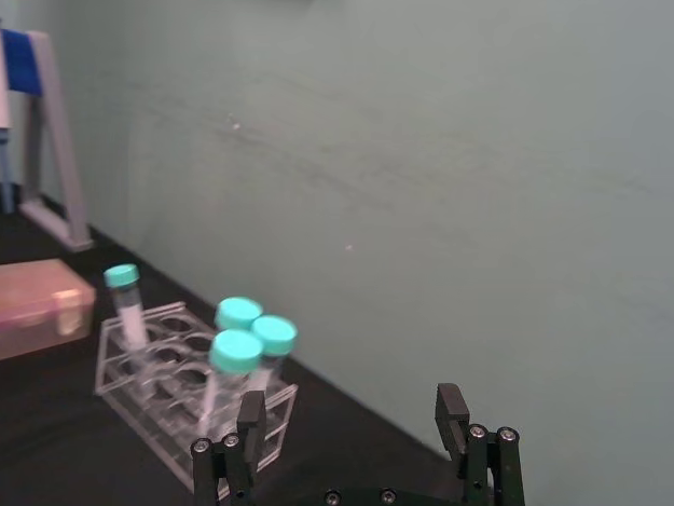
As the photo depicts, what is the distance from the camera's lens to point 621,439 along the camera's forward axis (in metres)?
0.564

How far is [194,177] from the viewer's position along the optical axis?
0.918 metres

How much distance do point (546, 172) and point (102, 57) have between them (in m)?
1.037

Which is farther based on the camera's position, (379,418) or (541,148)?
(541,148)

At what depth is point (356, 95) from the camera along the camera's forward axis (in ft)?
2.275

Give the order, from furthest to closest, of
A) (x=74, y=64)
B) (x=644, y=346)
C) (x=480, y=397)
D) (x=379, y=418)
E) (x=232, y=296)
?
1. (x=74, y=64)
2. (x=232, y=296)
3. (x=480, y=397)
4. (x=644, y=346)
5. (x=379, y=418)

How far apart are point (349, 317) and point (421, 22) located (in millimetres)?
490

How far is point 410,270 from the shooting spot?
69.1 centimetres

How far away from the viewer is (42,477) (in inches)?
11.31

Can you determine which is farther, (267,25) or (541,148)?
(267,25)

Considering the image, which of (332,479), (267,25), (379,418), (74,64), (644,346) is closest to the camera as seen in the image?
(332,479)

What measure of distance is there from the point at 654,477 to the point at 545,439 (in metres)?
0.128

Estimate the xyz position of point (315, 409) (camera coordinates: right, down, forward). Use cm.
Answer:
(-2.2, 15.9, 43.0)

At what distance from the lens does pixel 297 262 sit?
2.663 feet

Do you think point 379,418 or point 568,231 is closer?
point 379,418

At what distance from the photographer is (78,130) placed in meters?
1.133

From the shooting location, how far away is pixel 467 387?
0.672m

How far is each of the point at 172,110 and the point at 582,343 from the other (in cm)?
89.1

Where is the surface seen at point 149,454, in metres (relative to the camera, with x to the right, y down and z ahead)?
(-0.147, 0.158, 0.329)

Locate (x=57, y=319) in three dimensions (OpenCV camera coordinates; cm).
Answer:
(-27.2, 6.5, 40.8)

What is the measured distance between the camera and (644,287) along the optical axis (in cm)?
52.2

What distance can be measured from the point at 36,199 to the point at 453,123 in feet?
2.153

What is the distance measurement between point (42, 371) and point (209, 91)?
0.654 metres
